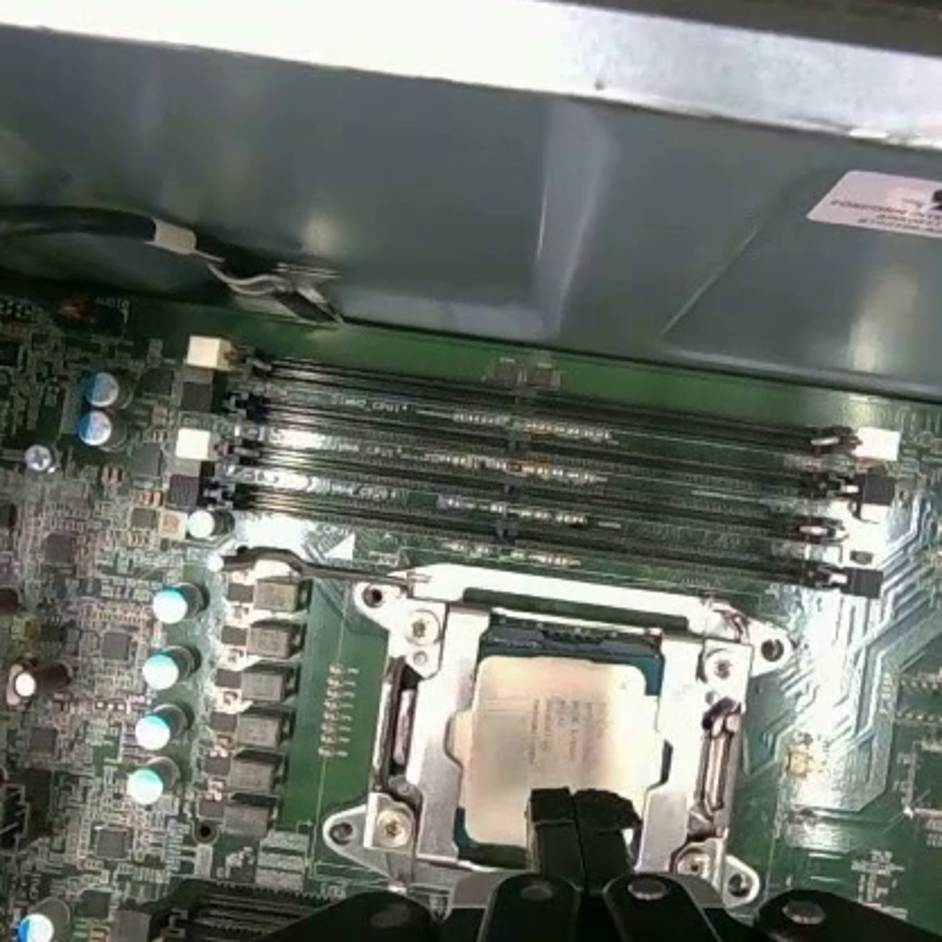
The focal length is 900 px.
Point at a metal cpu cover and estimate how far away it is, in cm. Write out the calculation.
Pixel: (461, 714)
Endpoints: (380, 717), (736, 759)
Size in pixels = sqrt((736 - 380)^2 + (759 - 717)^2) = 358 px
True size: about 8.2 cm
Distance = focal length * true size / size in pixels = 900 * 8.2 / 358 = 20.6 cm
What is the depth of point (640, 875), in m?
0.12
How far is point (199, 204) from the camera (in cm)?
14.9
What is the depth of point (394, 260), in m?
0.17
